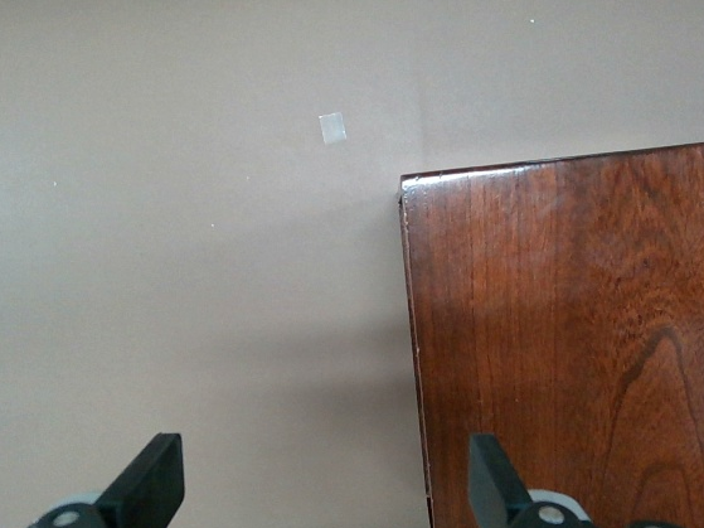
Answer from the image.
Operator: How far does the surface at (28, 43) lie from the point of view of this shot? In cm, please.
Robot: 53.0 cm
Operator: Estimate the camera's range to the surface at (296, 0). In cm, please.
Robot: 50.7 cm
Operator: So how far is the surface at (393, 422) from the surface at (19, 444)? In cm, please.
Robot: 43.8 cm
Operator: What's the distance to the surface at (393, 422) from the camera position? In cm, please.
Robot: 53.6 cm
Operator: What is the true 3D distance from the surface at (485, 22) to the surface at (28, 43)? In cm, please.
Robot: 48.8 cm
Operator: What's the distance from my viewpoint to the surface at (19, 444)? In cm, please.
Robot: 56.9 cm
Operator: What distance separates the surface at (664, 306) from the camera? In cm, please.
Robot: 30.4 cm
